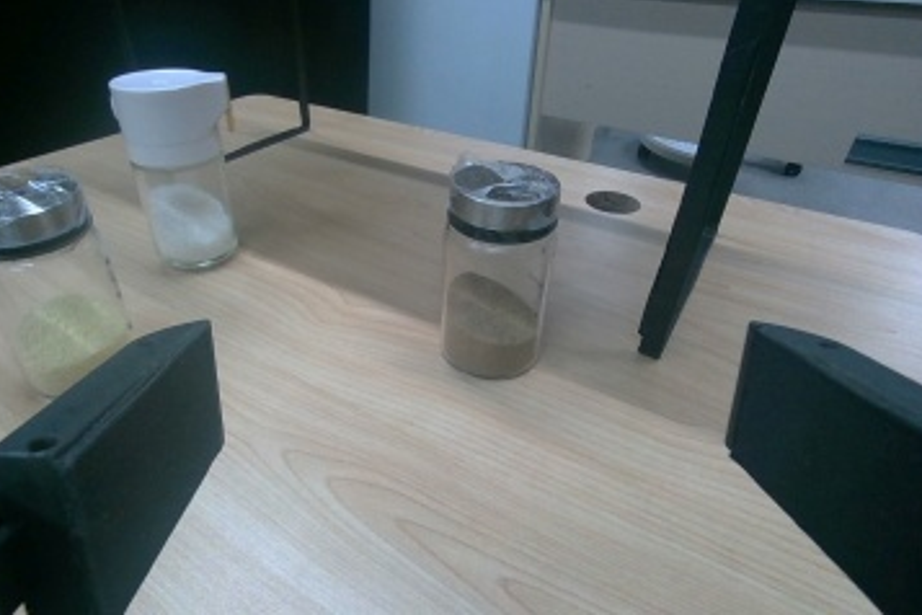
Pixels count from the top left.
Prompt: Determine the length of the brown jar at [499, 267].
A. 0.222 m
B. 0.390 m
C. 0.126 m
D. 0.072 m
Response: C.

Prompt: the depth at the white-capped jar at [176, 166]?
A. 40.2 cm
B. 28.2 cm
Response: A.

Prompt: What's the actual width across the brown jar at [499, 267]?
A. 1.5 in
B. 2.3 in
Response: B.

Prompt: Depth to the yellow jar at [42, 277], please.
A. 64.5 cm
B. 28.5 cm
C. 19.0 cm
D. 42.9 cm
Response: B.

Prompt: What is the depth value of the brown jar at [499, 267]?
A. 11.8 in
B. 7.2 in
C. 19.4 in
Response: A.

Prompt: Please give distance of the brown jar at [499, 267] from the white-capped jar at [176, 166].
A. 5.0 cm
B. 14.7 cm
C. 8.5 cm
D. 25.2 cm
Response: D.

